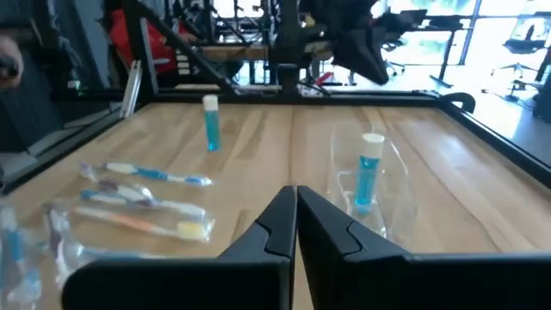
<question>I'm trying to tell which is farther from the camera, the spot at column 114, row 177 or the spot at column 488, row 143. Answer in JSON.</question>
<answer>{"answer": "spot at column 488, row 143"}</answer>
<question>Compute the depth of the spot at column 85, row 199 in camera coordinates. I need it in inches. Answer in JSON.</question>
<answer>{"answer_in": 14.0}</answer>
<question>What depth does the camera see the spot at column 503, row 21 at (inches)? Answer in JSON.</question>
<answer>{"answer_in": 134.7}</answer>
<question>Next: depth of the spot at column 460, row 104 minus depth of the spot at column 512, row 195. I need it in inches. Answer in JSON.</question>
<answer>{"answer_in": 11.1}</answer>
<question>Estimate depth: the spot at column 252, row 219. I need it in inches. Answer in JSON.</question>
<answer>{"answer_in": 13.0}</answer>
